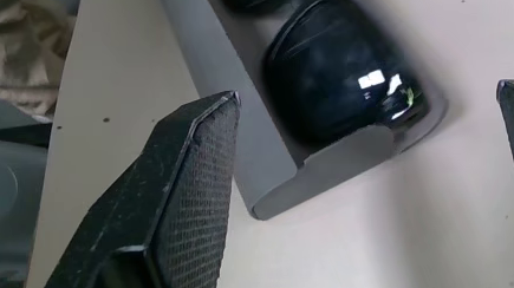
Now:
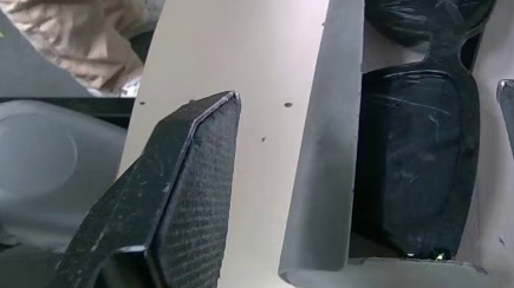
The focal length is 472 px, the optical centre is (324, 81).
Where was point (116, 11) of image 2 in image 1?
[51, 34]
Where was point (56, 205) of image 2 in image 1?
[2, 236]
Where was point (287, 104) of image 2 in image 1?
hidden
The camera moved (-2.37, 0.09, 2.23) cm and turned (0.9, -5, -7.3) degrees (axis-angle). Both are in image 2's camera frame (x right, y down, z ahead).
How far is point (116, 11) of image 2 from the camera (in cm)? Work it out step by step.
In image 1: (51, 34)
Lens distortion: small
Corrected for the turn = (51, 34) rotated by (-0.9, 5, 7.3) degrees = (111, 13)
Disparity in x = 111 − 116 = -5 px, too small to triangulate
Depth by eye ≈ 106.8 cm
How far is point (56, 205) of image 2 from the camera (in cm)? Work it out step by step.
In image 1: (2, 236)
Lens distortion: too large to triangulate
Depth by eye ≈ 30.2 cm
